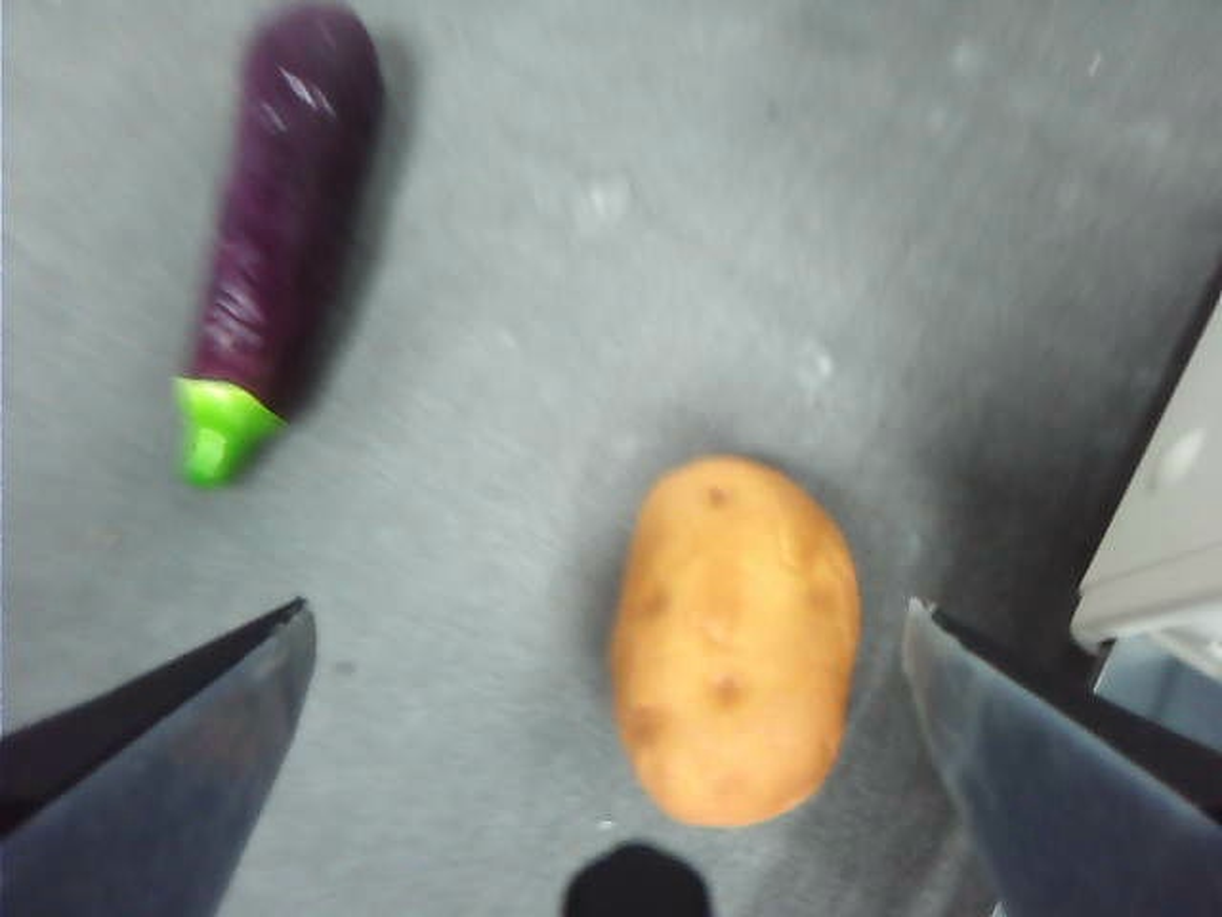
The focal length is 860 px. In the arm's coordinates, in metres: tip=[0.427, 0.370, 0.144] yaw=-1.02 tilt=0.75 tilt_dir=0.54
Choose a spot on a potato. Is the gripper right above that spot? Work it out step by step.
Potato: at (739, 606)
Going straight down, the gripper lands at: (616, 686)
Gap right in the image ≈ 0.028 m
Gap up in the image ≈ 0.017 m
Image right, in the arm's axes = (cos(yaw), sin(yaw)) = (cos(-1.02), sin(-1.02)) = (0.523, -0.852)
Image up, in the arm's axes = (-sin(yaw), cos(yaw)) = (0.852, 0.523)
Move = gap right · image right + gap up · image up = 0.028 · (0.523, -0.852) + 0.017 · (0.852, 0.523) = (0.029, -0.015) m
New position = tip + move = (0.427, 0.370) + (0.029, -0.015) = (0.456, 0.355) m
Distance to move = √(0.029² + (-0.015)²) = 0.033 m
Lined up (within 0.02 m)? 0.033 ≥ 0.02, so no
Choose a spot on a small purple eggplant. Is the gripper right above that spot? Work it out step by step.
Small purple eggplant: at (312, 81)
Going straight down, the gripper lands at: (616, 686)
Gap right in the image ≈ -0.098 m
Gap up in the image ≈ 0.180 m
Image right, in the arm's axes = (cos(yaw), sin(yaw)) = (cos(-1.02), sin(-1.02)) = (0.523, -0.852)
Image up, in the arm's axes = (-sin(yaw), cos(yaw)) = (0.852, 0.523)
Move = gap right · image right + gap up · image up = -0.098 · (0.523, -0.852) + 0.180 · (0.852, 0.523) = (0.102, 0.178) m
New position = tip + move = (0.427, 0.370) + (0.102, 0.178) = (0.529, 0.548) m
Distance to move = √(0.102² + 0.178²) = 0.205 m
Lined up (within 0.02 m)? 0.205 ≥ 0.02, so no
